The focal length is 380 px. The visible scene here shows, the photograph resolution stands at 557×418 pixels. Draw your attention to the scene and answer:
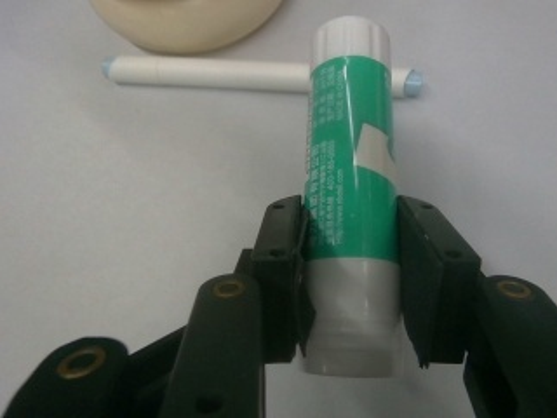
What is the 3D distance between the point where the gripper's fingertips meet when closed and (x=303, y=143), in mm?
64

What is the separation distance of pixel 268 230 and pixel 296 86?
0.333ft

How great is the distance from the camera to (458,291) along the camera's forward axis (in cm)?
6.9

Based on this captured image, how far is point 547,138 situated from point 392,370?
13.0 centimetres

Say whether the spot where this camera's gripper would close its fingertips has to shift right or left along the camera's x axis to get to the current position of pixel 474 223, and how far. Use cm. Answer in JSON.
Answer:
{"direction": "right", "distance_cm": 5.8}

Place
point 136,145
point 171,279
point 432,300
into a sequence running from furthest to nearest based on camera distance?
point 136,145, point 171,279, point 432,300

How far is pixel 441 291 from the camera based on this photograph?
69mm

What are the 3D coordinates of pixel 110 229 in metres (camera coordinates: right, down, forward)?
(-0.069, 0.008, 0.163)

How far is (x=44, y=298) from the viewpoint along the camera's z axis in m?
0.156

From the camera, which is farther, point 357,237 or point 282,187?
point 282,187

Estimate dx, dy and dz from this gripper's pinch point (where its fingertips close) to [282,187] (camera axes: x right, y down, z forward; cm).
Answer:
(-1.7, -1.6, 4.8)

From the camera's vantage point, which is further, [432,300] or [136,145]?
[136,145]

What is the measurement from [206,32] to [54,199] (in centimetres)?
9.9

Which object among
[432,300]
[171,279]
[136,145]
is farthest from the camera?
[136,145]

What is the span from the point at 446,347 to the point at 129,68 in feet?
0.573

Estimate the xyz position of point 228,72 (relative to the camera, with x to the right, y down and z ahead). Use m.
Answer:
(-0.022, -0.062, 0.173)

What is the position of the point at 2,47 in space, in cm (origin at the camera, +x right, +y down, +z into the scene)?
(-14.3, -8.4, 21.0)

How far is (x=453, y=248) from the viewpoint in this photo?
0.072 metres

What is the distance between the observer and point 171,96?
184 millimetres

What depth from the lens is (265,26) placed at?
192 mm

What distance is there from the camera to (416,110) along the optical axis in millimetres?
164

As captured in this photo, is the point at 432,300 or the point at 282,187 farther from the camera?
the point at 282,187

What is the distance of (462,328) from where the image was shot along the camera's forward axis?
0.234ft

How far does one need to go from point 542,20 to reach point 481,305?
17.9cm

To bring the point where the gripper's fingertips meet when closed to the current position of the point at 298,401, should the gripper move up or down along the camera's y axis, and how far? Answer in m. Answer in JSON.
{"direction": "down", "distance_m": 0.060}

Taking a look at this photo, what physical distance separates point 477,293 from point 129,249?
0.435 feet

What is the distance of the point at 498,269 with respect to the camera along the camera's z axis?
5.32 inches
